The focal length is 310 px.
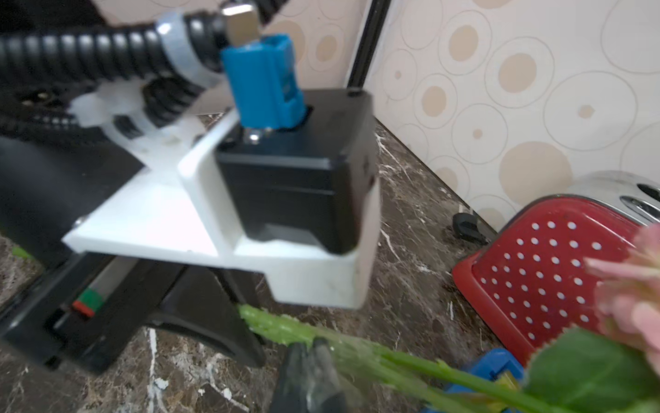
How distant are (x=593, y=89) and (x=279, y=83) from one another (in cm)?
55.7

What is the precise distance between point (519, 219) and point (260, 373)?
316mm

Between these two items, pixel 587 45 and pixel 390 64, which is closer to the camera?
pixel 587 45

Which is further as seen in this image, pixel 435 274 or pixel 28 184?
pixel 435 274

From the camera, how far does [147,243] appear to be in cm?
8.2

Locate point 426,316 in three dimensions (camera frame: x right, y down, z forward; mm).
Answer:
(119, 126, 410)

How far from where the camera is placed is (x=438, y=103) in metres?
0.639

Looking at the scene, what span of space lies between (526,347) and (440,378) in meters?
0.311

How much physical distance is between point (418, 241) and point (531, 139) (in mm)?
246

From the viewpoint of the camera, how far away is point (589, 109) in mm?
457

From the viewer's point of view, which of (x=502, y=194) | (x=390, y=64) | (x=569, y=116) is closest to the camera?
(x=569, y=116)

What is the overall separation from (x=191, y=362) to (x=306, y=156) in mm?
309

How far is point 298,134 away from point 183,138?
0.034m

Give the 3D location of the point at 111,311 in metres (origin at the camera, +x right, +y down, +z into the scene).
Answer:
(-0.066, 0.029, 0.092)

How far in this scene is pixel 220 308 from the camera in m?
0.129

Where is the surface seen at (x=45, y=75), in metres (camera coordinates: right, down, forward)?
(-0.056, -0.024, 0.055)

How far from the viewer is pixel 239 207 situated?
0.070 metres

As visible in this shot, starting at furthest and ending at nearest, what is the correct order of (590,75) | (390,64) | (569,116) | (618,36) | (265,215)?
(390,64), (569,116), (590,75), (618,36), (265,215)

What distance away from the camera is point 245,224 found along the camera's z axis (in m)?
0.073

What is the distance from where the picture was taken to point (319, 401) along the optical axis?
73 millimetres

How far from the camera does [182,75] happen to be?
0.192 ft

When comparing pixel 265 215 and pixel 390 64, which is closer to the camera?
pixel 265 215

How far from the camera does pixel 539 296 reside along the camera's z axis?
35.9cm
